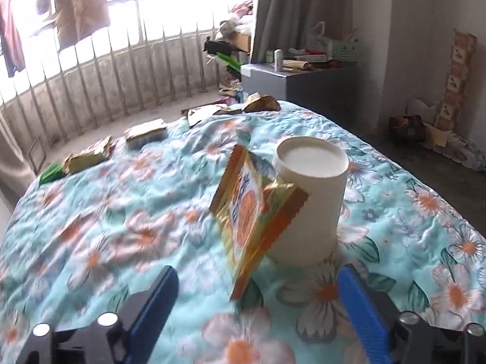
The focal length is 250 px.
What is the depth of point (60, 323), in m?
0.154
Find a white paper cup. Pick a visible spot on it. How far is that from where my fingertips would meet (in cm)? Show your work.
Where the fingertips would meet: at (259, 270), depth ≈ 13.1 cm
White paper cup: at (314, 164), depth ≈ 16.9 cm
Ahead = object depth - fingertip depth = 16.9 - 13.1 = 3.8 cm
Right of the fingertips ≈ 3.7 cm
Down from the fingertips ≈ -6.2 cm
Distance = sqrt(ahead^2 + right^2 + down^2) = sqrt(3.8^2 + 3.7^2 + (-6.2)^2) = 8.2 cm
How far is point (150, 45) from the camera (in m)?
1.659
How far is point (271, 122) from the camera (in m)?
0.405
